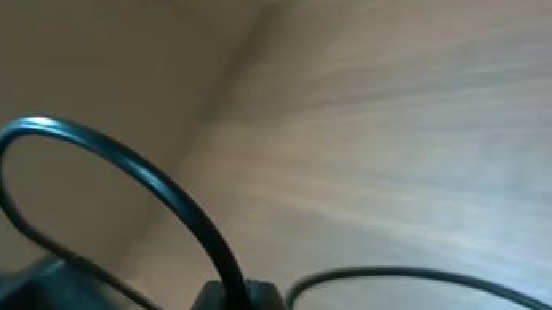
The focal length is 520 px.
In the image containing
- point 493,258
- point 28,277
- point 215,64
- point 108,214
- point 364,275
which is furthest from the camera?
point 215,64

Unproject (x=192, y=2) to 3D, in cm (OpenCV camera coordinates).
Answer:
(-15.3, -28.0, 92.4)

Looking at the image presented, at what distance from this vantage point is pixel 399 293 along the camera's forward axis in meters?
0.39

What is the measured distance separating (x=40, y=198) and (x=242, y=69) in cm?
39.9

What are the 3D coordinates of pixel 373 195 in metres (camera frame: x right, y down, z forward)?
(0.085, 0.035, 0.470)

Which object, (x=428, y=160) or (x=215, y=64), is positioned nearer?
(x=428, y=160)

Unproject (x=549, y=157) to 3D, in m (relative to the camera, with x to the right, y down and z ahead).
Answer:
(0.181, 0.001, 0.355)

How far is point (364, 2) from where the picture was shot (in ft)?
2.24

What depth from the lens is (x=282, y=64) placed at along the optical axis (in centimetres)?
78.3

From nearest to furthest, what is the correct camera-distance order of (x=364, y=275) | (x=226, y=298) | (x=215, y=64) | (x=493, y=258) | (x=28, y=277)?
(x=226, y=298) < (x=28, y=277) < (x=493, y=258) < (x=364, y=275) < (x=215, y=64)

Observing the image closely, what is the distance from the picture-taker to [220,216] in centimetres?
68.1

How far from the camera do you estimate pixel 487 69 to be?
441 millimetres

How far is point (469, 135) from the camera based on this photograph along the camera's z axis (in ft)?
1.38

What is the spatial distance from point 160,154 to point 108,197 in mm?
116

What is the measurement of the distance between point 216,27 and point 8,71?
0.37m

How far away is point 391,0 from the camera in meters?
0.63

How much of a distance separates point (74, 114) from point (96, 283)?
680mm

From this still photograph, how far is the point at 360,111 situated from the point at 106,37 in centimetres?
50.7

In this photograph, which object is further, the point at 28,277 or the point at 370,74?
the point at 370,74

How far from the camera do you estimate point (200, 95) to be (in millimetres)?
937

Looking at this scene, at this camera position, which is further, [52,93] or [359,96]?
[52,93]

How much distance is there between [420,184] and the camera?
1.424 feet

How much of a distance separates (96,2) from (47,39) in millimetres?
105
